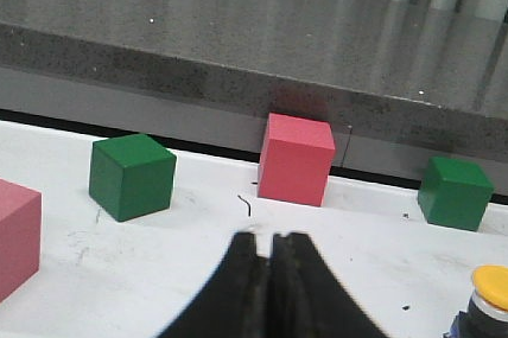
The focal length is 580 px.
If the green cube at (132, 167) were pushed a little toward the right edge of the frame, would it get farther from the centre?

No.

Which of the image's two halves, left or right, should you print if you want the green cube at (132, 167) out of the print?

Right.

